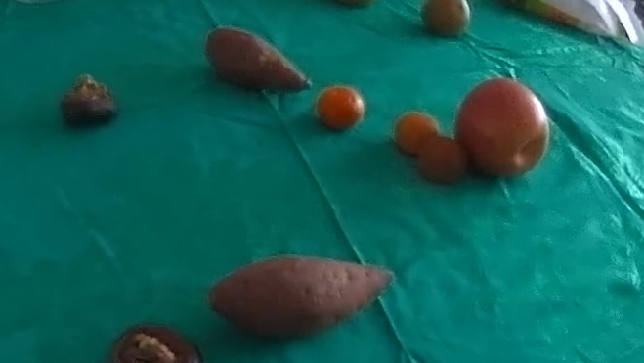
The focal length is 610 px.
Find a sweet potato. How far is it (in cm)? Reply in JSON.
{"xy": [279, 298], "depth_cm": 27.0}
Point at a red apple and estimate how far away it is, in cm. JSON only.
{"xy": [501, 122], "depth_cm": 35.0}
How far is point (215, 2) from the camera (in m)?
0.57
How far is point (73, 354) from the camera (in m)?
0.28
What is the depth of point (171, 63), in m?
0.48
